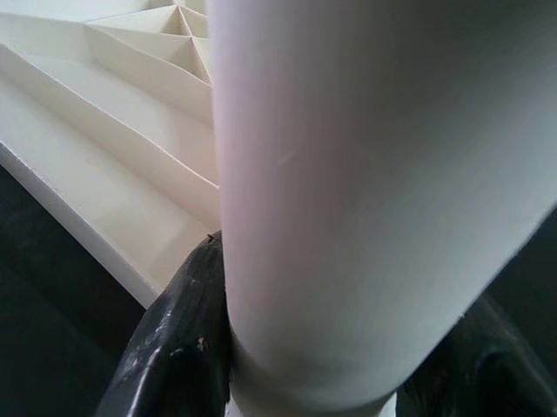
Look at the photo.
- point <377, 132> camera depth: 4.5 cm
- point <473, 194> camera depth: 4.9 cm
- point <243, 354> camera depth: 6.4 cm
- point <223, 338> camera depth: 6.2 cm
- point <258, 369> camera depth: 6.2 cm
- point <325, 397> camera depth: 6.0 cm
